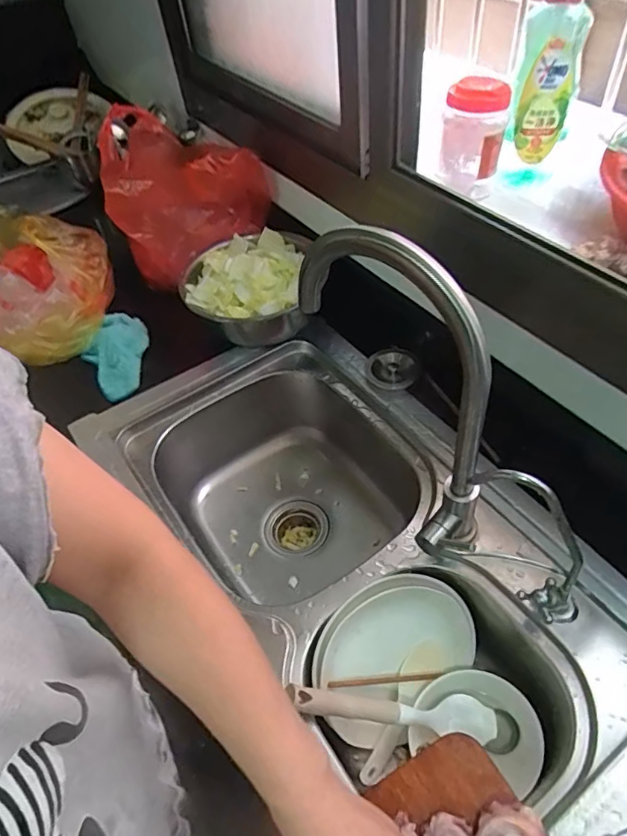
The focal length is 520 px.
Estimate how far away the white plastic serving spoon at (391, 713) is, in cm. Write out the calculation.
Edges: (288, 687), (497, 725)
Physical size across the line of sight ≈ 24.2 cm
Size in the image = sqrt((497 - 288)^2 + (725 - 687)^2) = 212 px
Depth = focal length * physical size / size in the image = 520 * 24.2 / 212 = 59.4 cm
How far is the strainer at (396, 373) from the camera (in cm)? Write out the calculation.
Edges: (364, 370), (420, 370)
Physical size across the line of sight ≈ 8.6 cm
Size in the image = 420 - 364 = 56 px
Depth = focal length * physical size / size in the image = 520 * 8.6 / 56 = 79.9 cm
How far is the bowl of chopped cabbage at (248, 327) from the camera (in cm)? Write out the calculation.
Edges: (184, 304), (298, 304)
Physical size across the line of sight ≈ 18.6 cm
Size in the image = 298 - 184 = 114 px
Depth = focal length * physical size / size in the image = 520 * 18.6 / 114 = 84.8 cm
